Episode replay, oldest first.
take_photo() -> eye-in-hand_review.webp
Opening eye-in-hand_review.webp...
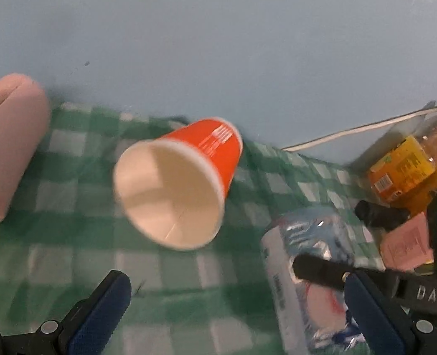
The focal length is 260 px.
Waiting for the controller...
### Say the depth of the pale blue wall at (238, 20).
215 millimetres

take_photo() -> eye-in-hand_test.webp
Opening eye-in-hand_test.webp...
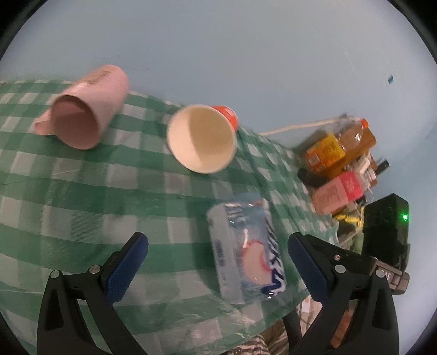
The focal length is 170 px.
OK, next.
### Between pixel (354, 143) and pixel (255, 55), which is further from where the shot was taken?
pixel (354, 143)

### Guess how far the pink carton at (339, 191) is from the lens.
349 millimetres

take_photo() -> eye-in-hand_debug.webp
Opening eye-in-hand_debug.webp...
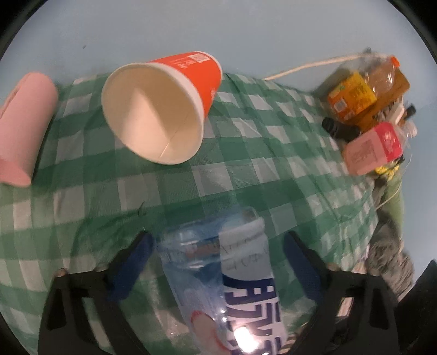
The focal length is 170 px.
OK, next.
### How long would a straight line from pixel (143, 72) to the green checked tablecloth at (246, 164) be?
137 millimetres

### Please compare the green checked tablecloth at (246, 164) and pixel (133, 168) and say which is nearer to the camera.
pixel (133, 168)

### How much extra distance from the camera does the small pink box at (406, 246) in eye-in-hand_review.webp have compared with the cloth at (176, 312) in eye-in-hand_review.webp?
140 millimetres

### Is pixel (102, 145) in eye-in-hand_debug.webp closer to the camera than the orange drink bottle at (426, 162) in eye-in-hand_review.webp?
yep

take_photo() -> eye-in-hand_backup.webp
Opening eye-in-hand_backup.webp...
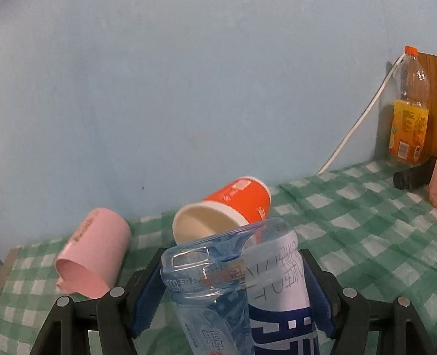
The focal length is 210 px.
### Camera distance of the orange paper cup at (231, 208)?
172 millimetres

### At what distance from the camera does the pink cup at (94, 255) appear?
169 millimetres

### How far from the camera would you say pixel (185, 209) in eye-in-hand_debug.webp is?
142 millimetres

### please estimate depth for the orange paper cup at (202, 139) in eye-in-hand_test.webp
237 millimetres

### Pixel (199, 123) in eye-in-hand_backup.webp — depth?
276 millimetres

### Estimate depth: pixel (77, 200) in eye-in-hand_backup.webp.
282 millimetres

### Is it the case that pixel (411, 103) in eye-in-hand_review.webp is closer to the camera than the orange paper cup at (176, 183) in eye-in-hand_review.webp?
nope

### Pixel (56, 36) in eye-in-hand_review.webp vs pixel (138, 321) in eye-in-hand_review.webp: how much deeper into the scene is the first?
26 millimetres

